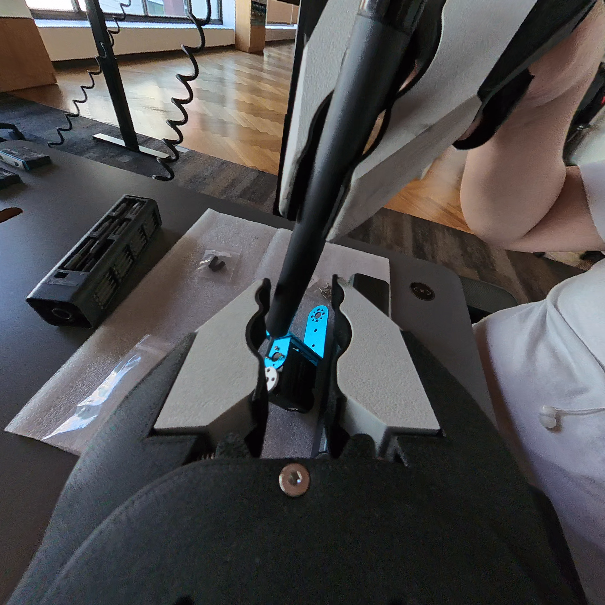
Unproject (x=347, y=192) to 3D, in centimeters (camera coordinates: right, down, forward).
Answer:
(1.6, -4.1, 9.4)

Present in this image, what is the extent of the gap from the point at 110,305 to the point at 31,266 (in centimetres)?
10.3

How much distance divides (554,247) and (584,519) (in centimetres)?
25.9

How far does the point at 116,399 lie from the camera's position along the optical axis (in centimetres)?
19.5

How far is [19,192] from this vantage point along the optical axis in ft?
1.102

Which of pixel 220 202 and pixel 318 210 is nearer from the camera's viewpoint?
pixel 318 210

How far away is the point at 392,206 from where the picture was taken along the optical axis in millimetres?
2085

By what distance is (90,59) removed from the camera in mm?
2978

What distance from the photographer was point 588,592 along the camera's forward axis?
226 mm

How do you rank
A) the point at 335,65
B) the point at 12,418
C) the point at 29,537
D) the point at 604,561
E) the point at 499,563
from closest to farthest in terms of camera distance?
the point at 499,563, the point at 335,65, the point at 29,537, the point at 12,418, the point at 604,561

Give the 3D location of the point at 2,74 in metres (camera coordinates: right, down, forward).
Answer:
(-2.384, -1.809, 2.014)

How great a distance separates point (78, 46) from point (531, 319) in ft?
15.247

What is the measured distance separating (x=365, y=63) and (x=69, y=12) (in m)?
4.988

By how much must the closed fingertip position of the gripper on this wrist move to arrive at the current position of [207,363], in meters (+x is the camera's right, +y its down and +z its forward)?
(-0.030, 0.034, -0.072)

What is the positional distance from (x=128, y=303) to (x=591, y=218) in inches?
18.09

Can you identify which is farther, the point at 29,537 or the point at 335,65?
the point at 29,537

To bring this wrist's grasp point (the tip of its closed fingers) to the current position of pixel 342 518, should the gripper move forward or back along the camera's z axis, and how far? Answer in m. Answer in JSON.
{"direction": "back", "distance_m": 0.108}

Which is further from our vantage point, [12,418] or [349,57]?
[12,418]

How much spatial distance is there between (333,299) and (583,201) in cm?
29.5

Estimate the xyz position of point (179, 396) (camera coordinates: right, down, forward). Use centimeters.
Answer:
(-3.4, 2.6, 7.1)

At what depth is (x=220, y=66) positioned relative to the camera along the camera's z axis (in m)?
4.230

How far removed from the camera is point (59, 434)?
0.175 meters

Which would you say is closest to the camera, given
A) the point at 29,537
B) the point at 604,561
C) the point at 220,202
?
the point at 29,537

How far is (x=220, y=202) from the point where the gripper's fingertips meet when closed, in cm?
31.5

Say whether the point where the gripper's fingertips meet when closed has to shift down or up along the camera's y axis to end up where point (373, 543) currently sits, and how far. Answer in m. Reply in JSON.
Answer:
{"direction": "down", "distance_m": 0.054}

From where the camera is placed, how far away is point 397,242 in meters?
1.735

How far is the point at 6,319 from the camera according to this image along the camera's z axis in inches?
8.82
